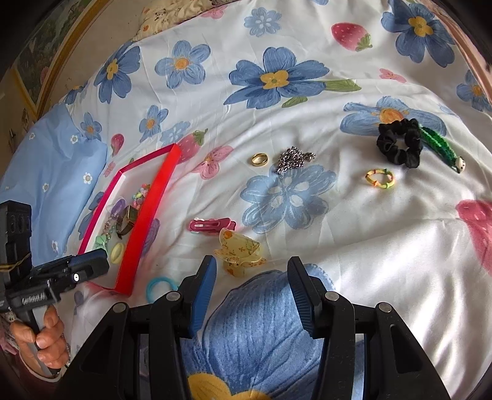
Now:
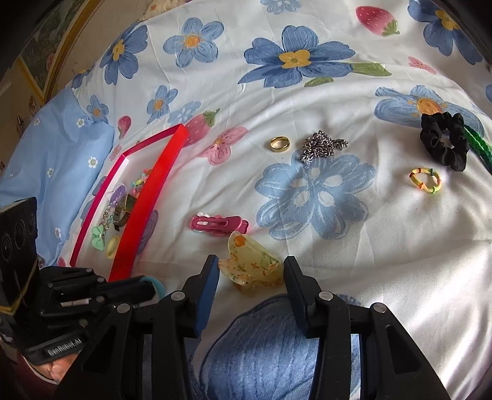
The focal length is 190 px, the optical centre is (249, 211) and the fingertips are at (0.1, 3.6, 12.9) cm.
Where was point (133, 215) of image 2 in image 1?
[136, 224]
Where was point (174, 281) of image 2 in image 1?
[176, 274]
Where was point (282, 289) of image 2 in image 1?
[264, 268]
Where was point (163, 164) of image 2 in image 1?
[161, 179]
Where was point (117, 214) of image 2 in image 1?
[119, 225]
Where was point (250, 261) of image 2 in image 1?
[238, 247]
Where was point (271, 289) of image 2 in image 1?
[256, 268]
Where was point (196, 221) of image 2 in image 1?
[193, 224]
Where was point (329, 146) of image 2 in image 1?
[299, 159]
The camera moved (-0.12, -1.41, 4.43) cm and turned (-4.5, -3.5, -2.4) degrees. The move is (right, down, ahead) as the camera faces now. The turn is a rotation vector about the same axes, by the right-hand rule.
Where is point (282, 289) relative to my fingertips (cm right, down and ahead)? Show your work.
In image 1: (264, 268)
Lens distortion: too large to triangulate
Estimated depth ≈ 11.5 cm
Right of the camera ≈ 2.2 cm
Down from the camera ≈ 5.1 cm
Offset = (right, down, depth) − fingertips = (2.2, 5.1, 11.5) − (0.1, 3.6, 12.9) = (2.1, 1.5, -1.4) cm
Would closing now pinch that exact spot? maybe
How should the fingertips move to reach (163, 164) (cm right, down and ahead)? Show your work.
In image 1: (161, 179)
Lens distortion: small
With the camera's turn undone = (161, 179) rotated by (4.5, 3.5, 2.4) degrees = (175, 161)
Parallax in x = 175 − 163 = 12 px
Pixels from centre = 175 − 249 = -74 px
Depth = (focal length × move right − pixels from centre × move ahead) ÷ parallax = (190 × (-0.12) − (-74) × 4.43) ÷ 12 = (-22.8 − (-327.82)) ÷ 12 = 305.02 ÷ 12 = 25.4 cm
Right of the camera ≈ -12.7 cm
Down from the camera ≈ -6.9 cm
Offset = (right, down, depth) − fingertips = (-12.7, -6.9, 25.4) − (0.1, 3.6, 12.9) = (-12.8, -10.5, 12.5) cm
Would closing now pinch that exact spot? no
